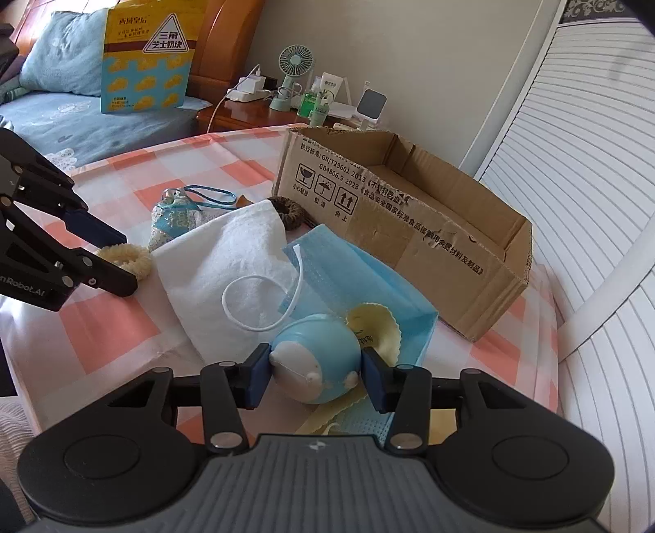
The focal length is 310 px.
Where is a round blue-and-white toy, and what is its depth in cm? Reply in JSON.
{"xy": [315, 358], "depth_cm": 12.0}
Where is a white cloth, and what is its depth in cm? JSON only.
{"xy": [244, 241], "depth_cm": 19.6}
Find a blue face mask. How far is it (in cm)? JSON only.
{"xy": [342, 276], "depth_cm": 15.7}
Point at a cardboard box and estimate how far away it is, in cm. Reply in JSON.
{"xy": [387, 197], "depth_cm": 23.3}
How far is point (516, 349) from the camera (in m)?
0.255
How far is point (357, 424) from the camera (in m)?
0.145
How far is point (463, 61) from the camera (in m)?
0.708
